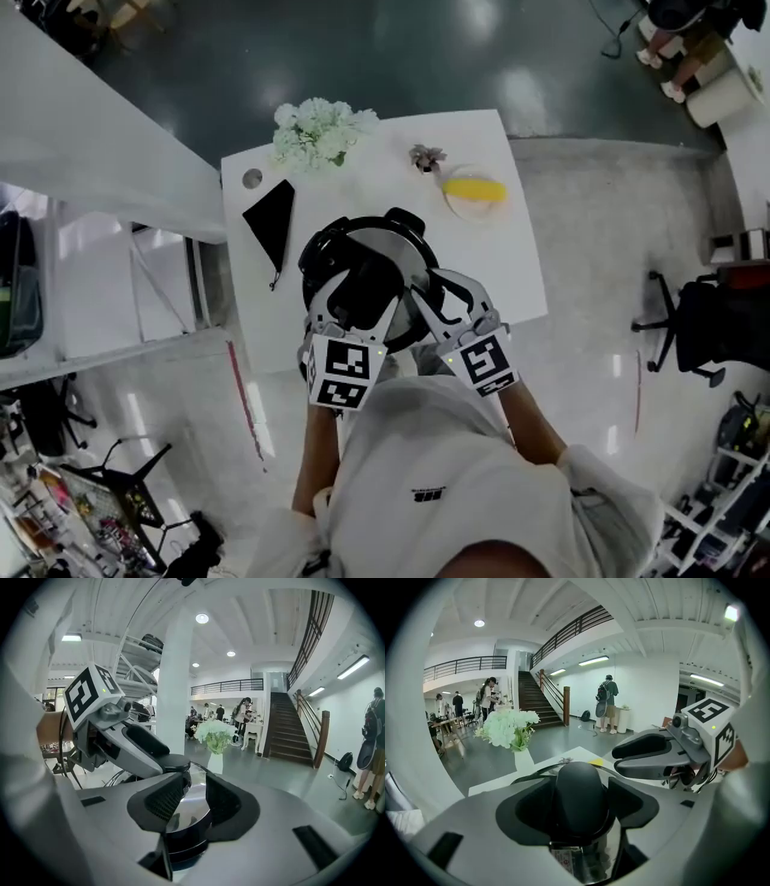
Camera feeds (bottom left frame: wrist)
The depth at the surface at 203,649 is 5.26 m.
Of the pair the surface at 177,683 and the surface at 221,678, the one farther out is the surface at 221,678.
The depth at the surface at 167,721 is 0.88 m.
Measured from the camera, the surface at 157,704 is 0.90 m away.
From where the picture was taken, the surface at 124,700 is about 0.13 m away.
The z-distance from the camera to the surface at 248,777 is 1.28 m.
